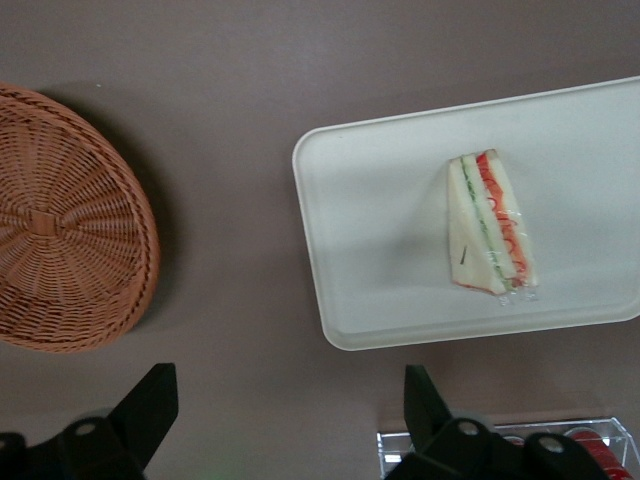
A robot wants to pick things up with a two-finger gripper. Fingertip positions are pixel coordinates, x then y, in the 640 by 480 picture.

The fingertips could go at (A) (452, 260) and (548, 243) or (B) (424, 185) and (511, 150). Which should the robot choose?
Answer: A

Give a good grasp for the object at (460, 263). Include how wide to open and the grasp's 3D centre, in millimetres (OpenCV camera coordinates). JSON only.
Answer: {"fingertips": [[439, 221], [533, 189]], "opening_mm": 89, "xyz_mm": [155, -38, 369]}

